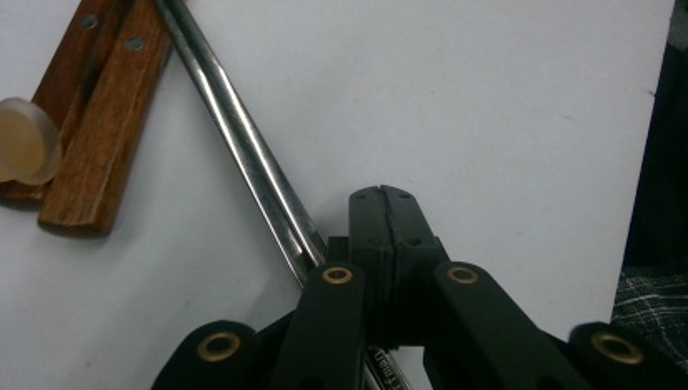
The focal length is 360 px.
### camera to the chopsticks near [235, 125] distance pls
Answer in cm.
Close to 10.1 centimeters.

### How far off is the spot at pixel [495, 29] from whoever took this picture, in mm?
154 millimeters, roughly.

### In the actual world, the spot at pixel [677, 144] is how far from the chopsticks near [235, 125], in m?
roughly 0.274 meters

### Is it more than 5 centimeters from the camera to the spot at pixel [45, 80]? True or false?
true

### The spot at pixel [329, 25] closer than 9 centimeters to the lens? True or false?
false

